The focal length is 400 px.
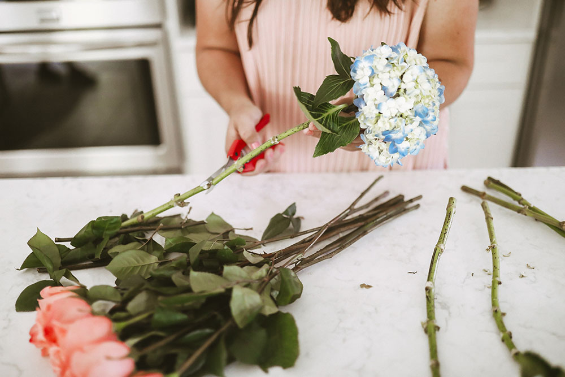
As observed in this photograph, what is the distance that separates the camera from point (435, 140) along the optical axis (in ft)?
3.39

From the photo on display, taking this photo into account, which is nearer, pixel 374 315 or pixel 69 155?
pixel 374 315

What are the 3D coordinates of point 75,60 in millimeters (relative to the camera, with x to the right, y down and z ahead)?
(-906, -559, 1768)

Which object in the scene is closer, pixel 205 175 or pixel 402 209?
pixel 402 209

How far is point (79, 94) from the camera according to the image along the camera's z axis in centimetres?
183

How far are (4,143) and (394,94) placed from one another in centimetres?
211

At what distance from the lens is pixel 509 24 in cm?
176

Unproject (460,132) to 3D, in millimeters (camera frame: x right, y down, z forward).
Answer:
(845, -265, 1915)

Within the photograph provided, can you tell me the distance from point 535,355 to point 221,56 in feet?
2.95

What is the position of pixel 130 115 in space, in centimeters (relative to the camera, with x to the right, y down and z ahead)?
(-71, -34, 189)

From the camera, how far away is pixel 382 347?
0.46 m

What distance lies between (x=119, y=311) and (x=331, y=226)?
1.13 ft

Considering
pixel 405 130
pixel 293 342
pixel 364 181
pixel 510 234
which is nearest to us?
pixel 293 342

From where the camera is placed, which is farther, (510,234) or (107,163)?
(107,163)

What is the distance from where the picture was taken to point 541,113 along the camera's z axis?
72.3 inches

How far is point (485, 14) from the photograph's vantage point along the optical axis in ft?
5.85

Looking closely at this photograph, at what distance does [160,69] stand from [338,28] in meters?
1.12

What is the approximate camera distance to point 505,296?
0.52 metres

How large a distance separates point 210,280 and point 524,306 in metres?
0.39

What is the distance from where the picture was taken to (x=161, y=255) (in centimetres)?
57

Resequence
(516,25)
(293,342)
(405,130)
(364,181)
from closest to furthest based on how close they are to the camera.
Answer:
(293,342)
(405,130)
(364,181)
(516,25)

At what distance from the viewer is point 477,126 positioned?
190 centimetres

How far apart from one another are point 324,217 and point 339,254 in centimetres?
10
